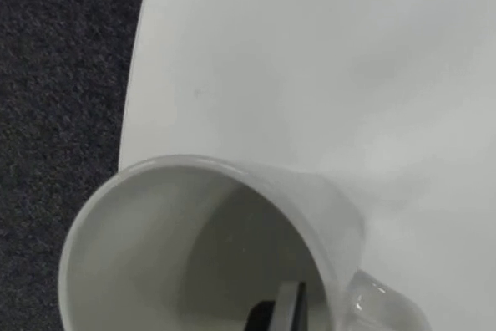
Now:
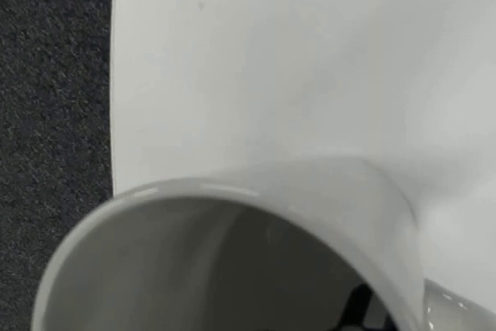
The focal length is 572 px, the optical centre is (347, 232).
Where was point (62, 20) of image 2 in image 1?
[71, 69]
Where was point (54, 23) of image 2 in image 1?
[64, 72]
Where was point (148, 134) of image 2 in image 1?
hidden
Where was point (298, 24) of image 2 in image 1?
[270, 110]
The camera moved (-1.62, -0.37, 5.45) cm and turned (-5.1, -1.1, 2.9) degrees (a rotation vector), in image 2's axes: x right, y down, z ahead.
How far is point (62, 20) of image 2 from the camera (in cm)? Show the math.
Same point in image 1: (71, 69)
Lens distortion: small
Without the rotation = (71, 69) rotated by (5.1, 1.1, -2.9) degrees = (67, 29)
Disparity in y = 29 - 20 = 9 px, too small to triangulate
Depth ≈ 100.6 cm
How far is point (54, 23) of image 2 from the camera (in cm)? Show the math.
Same point in image 1: (64, 72)
Lens distortion: small
Without the rotation = (64, 72) rotated by (5.1, 1.1, -2.9) degrees = (61, 32)
Disparity in y = 32 - 23 = 9 px, too small to triangulate
Depth ≈ 101.2 cm
